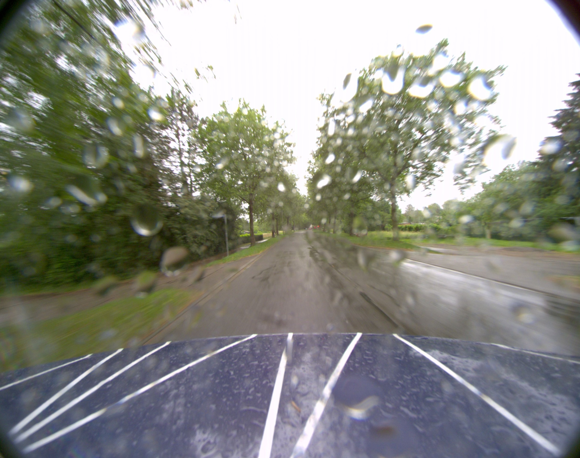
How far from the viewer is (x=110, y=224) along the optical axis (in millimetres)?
12751

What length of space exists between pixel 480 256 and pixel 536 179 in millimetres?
30687

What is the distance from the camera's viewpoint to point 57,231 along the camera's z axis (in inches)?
448

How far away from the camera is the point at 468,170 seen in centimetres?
1707

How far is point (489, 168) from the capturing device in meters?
15.6

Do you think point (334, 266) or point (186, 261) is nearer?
point (334, 266)

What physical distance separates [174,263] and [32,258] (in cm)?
753

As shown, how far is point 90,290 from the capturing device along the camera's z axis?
11.3 metres

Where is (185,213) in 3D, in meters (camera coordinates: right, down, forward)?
(-7.04, -1.19, 13.53)

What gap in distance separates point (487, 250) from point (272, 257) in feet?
61.8

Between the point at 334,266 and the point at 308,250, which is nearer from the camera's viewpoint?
the point at 334,266

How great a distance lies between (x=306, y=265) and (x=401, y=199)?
89.6 ft

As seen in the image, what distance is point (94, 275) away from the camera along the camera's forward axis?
1279 cm

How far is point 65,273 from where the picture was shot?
11.8 metres

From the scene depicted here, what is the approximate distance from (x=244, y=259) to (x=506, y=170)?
7396 cm

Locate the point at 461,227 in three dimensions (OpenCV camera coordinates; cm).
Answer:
(2778, -57, 3332)

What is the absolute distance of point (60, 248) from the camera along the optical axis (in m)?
11.5

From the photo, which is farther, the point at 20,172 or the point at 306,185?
the point at 306,185

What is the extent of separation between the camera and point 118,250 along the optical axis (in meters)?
13.3

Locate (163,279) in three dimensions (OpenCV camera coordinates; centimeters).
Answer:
(-731, 274, 1161)

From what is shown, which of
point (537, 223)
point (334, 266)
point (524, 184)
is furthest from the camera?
point (524, 184)

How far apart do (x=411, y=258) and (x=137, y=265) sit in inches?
650

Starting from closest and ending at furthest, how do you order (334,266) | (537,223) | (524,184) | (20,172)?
(334,266) < (20,172) < (537,223) < (524,184)
